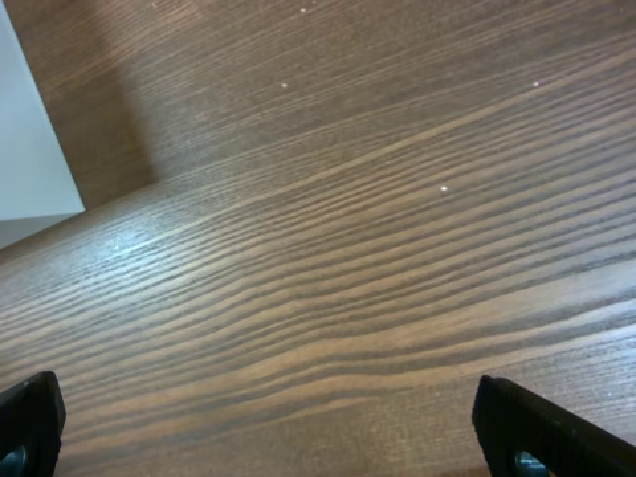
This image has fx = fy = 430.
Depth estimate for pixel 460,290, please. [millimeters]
Roughly 267 mm from the viewpoint.

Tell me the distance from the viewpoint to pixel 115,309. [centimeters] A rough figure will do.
The camera is 30 cm from pixel 115,309.

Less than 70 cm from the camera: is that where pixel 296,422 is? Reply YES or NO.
YES

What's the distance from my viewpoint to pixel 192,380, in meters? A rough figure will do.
Its depth is about 0.30 m.

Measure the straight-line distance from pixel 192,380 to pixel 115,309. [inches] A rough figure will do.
Close to 3 in.

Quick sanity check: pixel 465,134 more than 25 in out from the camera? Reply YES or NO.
NO

